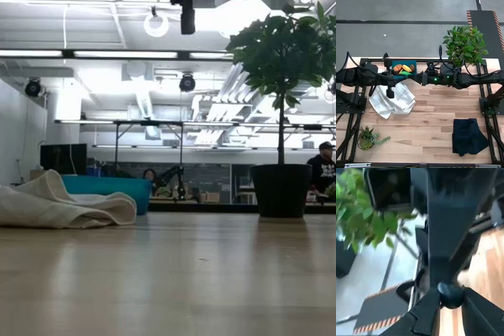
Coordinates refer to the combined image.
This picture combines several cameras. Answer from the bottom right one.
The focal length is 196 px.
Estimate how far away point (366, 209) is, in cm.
33.8
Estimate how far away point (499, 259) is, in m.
0.585
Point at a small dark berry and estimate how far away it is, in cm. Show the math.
Position in the image: (451, 295)
Edges: (448, 308), (452, 284)
Apparent size = √((452 - 448)² + (308 - 284)²) = 24 px
True size ≈ 1.2 cm
Distance = focal length × true size / apparent size = 196 × 1.2 / 24 = 9.8 cm
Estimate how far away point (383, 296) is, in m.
2.419
